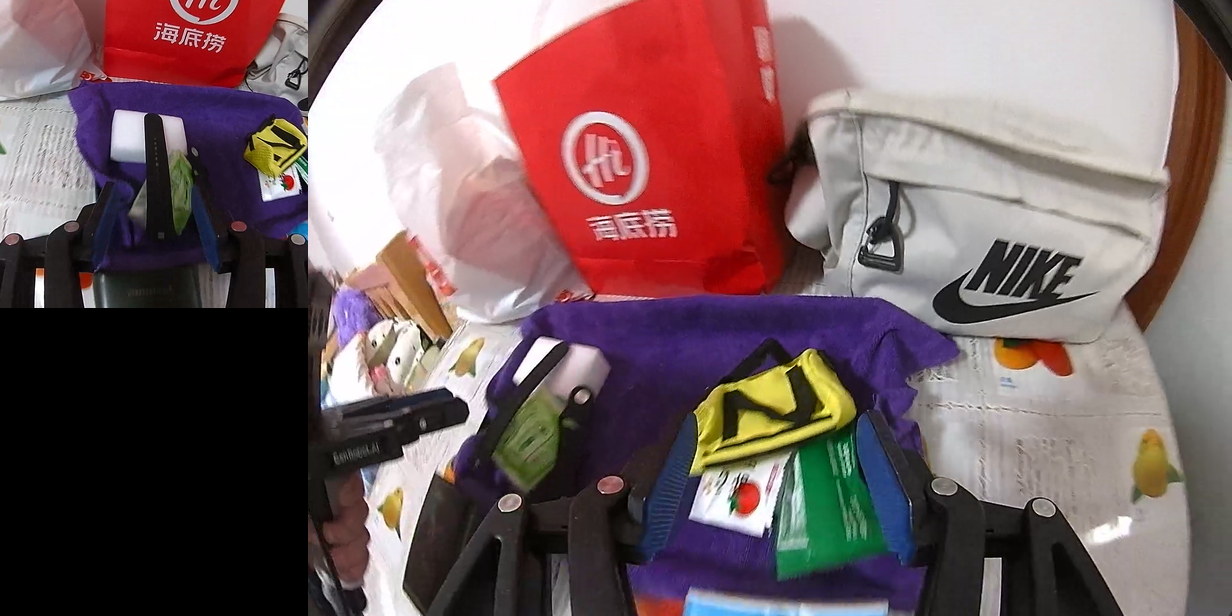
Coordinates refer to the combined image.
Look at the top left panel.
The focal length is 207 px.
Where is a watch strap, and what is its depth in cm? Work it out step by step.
Position in the image: (157, 170)
Opposite edges: (146, 178), (170, 176)
Span in pixels = √((170 − 146)² + (178 − 176)²) = 24 px
Actual span ≈ 2.1 cm
Distance from the camera = focal length × actual span ÷ span in pixels = 207 × 2.1 ÷ 24 = 18.1 cm
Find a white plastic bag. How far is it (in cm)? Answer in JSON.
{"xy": [1, 13], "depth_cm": 11.6}
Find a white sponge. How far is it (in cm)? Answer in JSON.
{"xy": [128, 137], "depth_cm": 20.6}
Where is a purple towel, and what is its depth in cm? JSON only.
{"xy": [225, 117], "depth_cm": 30.1}
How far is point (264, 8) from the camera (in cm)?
20.4
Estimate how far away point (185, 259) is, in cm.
15.0
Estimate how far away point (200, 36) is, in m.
0.246
